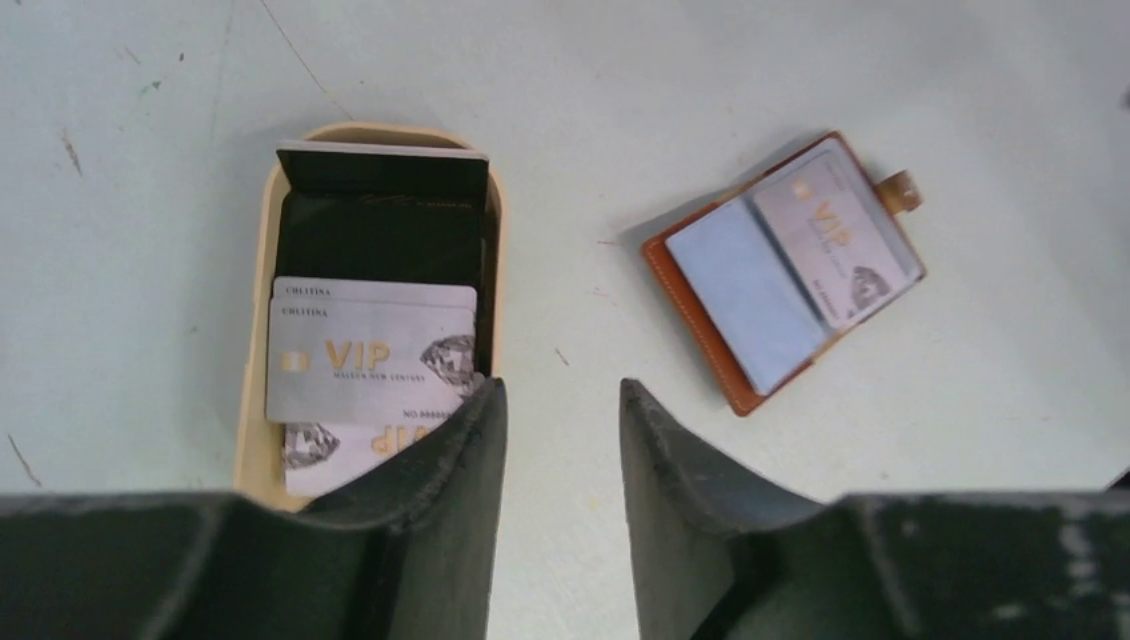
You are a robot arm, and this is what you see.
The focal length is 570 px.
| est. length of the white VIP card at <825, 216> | 9.4cm |
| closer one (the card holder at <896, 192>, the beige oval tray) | The beige oval tray |
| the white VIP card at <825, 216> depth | 31.6cm |
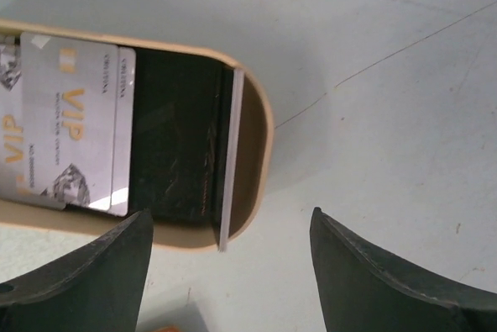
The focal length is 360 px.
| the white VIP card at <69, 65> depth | 17.5cm |
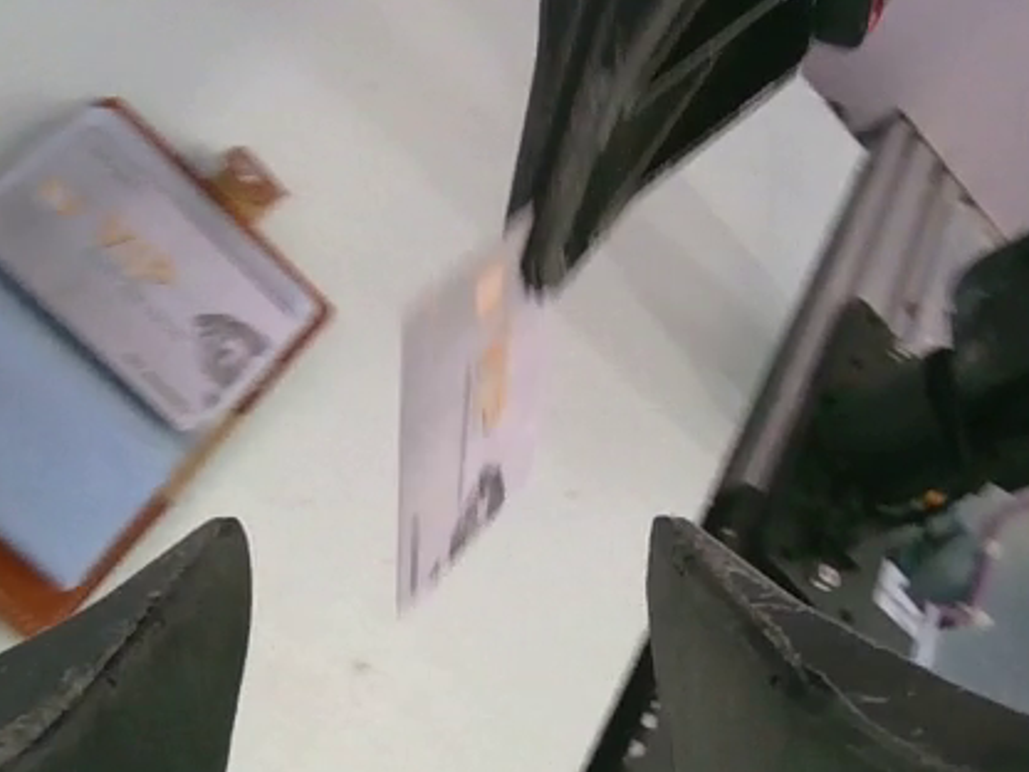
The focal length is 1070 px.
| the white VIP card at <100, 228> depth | 31.6cm |
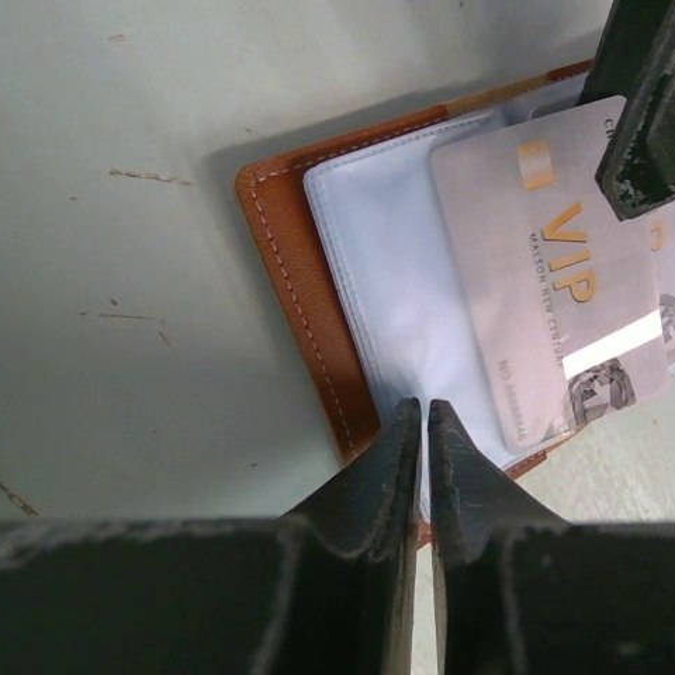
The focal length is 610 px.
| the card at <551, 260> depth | 16.2cm |
